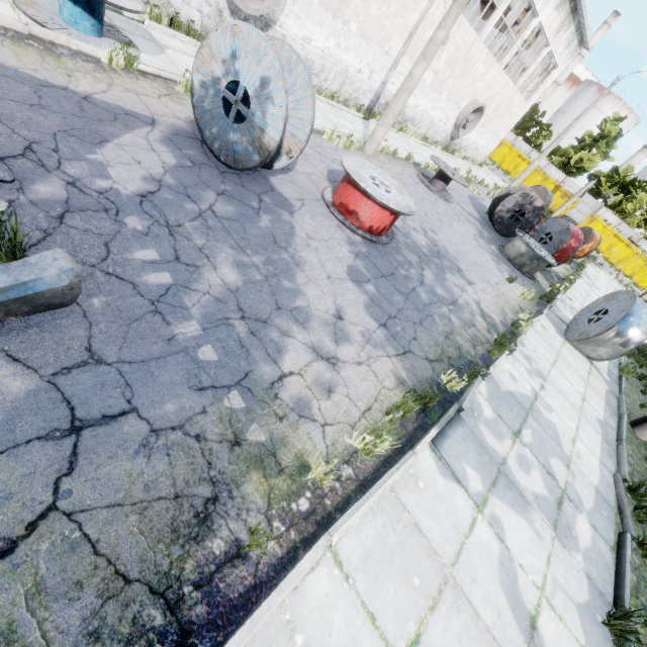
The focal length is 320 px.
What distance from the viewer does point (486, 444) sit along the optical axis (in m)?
4.91

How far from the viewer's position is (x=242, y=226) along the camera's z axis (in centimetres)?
518

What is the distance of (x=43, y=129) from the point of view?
4270 mm

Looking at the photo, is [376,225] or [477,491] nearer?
[477,491]

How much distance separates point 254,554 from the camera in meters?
2.54

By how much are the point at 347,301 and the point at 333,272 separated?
68 centimetres

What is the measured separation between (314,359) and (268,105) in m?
4.16

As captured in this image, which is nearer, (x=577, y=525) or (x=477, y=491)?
(x=477, y=491)

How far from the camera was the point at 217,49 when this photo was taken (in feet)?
17.1

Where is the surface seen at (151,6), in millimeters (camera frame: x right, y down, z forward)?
(-4633, -8519, 8695)

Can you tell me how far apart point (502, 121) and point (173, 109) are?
2879 centimetres

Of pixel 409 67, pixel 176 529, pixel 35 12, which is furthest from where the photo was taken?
pixel 409 67

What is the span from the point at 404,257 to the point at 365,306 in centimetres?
287

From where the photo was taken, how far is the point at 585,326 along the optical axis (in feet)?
32.6

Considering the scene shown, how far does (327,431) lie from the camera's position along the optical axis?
3.60 meters

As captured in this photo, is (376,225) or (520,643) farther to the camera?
(376,225)

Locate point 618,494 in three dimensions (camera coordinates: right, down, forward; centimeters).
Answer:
(534, 311, 586)

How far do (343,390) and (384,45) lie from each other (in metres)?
16.6

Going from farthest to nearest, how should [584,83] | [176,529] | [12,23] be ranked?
1. [584,83]
2. [12,23]
3. [176,529]

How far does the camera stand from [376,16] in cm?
1288

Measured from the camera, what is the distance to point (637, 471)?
698 centimetres

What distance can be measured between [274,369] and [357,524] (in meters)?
1.78

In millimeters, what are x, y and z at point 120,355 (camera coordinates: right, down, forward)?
(-1861, 292, 2971)
